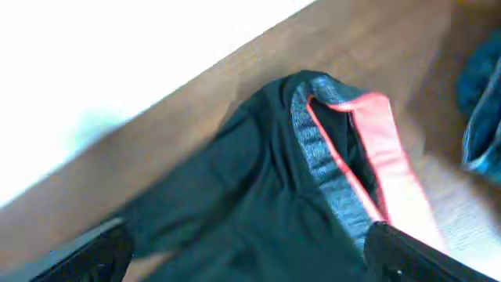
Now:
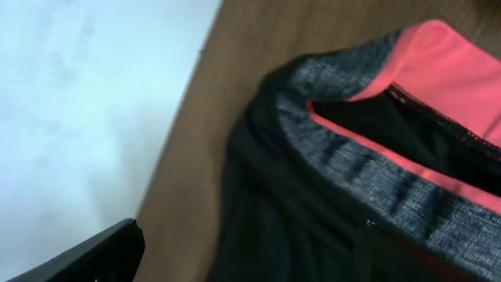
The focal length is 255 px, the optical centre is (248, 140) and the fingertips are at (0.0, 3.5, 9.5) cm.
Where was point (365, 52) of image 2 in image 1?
[350, 90]
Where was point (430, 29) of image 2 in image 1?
[382, 100]
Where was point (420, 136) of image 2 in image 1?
[347, 143]
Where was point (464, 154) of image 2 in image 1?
[358, 161]
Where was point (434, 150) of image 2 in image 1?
[349, 152]
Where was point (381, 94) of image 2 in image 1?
[344, 112]
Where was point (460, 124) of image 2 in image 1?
[365, 148]
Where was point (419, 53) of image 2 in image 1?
[371, 107]
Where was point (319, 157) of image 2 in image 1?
[298, 125]
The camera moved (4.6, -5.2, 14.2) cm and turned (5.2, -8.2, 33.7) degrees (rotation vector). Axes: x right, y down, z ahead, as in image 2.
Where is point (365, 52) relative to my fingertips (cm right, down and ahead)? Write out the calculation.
Match in image 1: (350, 90)
Lens distortion: small
Corrected for the turn = (350, 90) rotated by (-5.2, 8.2, -33.7) degrees = (349, 50)
Parallax in x = 349 - 365 = -16 px
Pixels from centre = 349 - 248 = 101 px
Depth = (focal length * move right - pixels from centre * move ahead) / parallax = (255 * 4.6 - 101 * 14.2) / (-16) = (1173 - 1434.2) / (-16) = -261.2 / (-16) = 16.3 cm
Right of the camera = (x - centre x) * depth / focal length = (365 - 248) * 16.3 / 255 = 7.5 cm
Down from the camera = (y - centre y) * depth / focal length = (52 - 140) * 16.3 / 255 = -5.6 cm
Offset = (right, down, depth) - fingertips = (7.5, -5.6, 16.3) - (0.0, 3.5, 9.5) = (7.5, -9.1, 6.8) cm
If I closed now, would that point be between the fingertips? no
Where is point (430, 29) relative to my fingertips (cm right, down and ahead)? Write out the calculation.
Match in image 1: (382, 100)
Lens distortion: small
Corrected for the turn = (382, 100) rotated by (-5.2, 8.2, -33.7) degrees = (384, 38)
Parallax in x = 384 - 430 = -46 px
Pixels from centre = 384 - 248 = 136 px
Depth = (focal length * move right - pixels from centre * move ahead) / parallax = (255 * 4.6 - 136 * 14.2) / (-46) = (1173 - 1931.2) / (-46) = -758.2 / (-46) = 16.5 cm
Right of the camera ≈ 12.0 cm
Down from the camera ≈ -7.3 cm
Offset = (right, down, depth) - fingertips = (12.0, -7.3, 16.5) - (0.0, 3.5, 9.5) = (12.0, -10.8, 7.0) cm
If I closed now, would that point be between the fingertips? no
